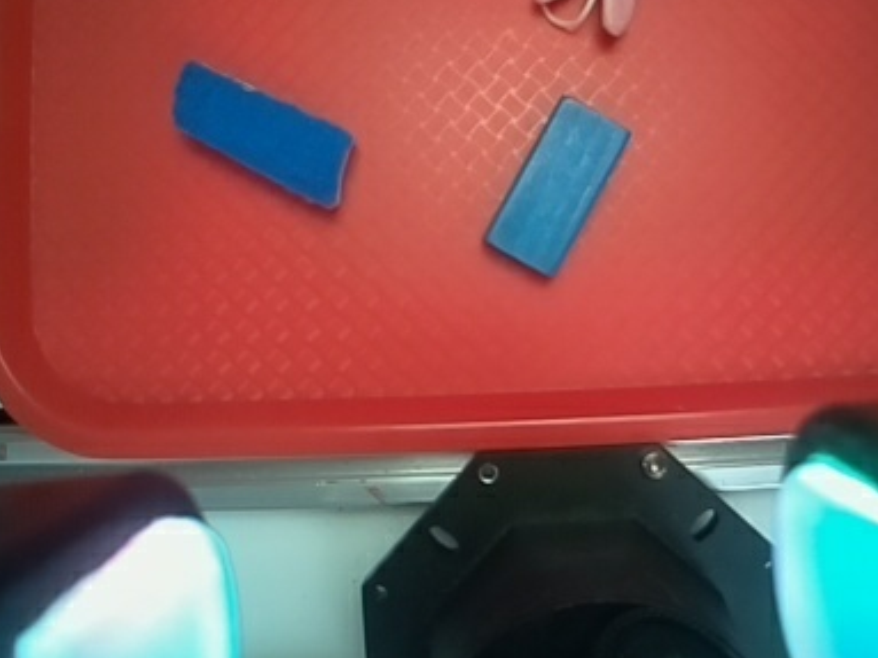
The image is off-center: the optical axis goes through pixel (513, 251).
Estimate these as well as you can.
Locate the sponge in 3D relative to the camera. Output x, y, z in cm, where the axes are x right, y down, z forward. (-9.2, -4.3, 27.7)
